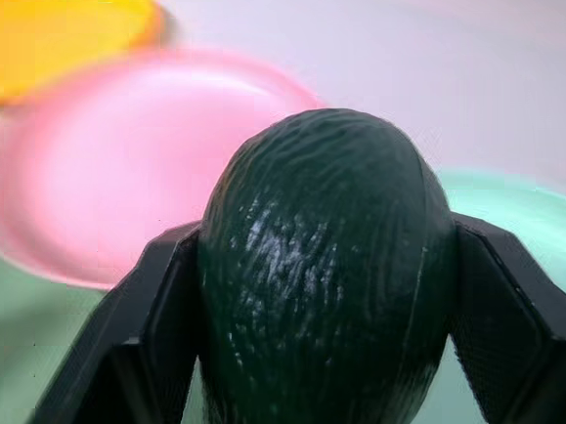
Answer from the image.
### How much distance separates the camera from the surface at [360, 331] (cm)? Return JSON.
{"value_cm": 6.2}

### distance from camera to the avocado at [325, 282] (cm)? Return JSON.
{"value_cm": 6.2}

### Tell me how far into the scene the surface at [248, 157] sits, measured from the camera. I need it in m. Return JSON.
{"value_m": 0.079}

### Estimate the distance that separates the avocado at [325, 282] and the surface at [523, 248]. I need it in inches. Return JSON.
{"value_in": 1.6}

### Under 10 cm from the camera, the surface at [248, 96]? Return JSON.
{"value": false}

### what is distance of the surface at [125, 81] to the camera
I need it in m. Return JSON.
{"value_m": 0.269}

